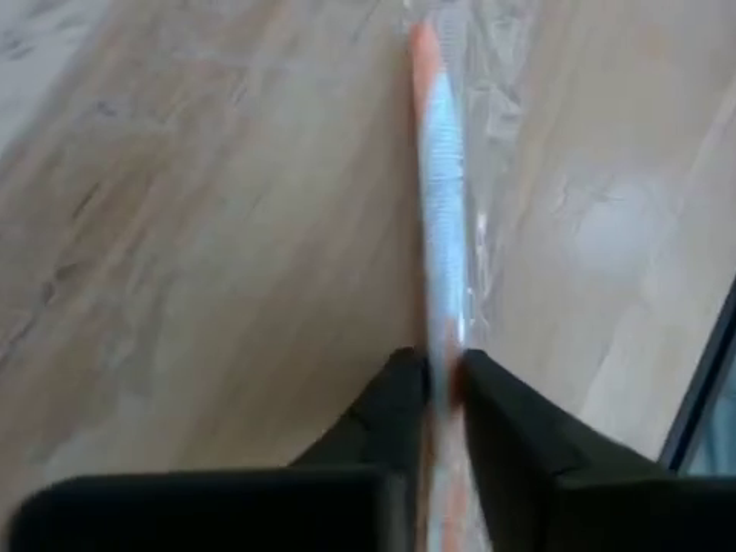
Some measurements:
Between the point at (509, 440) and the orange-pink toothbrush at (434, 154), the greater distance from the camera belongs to the orange-pink toothbrush at (434, 154).
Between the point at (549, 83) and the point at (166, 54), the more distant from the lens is the point at (549, 83).
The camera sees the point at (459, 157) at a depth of 0.095 m.
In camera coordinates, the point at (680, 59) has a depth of 0.116 m.
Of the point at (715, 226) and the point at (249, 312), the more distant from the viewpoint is the point at (715, 226).
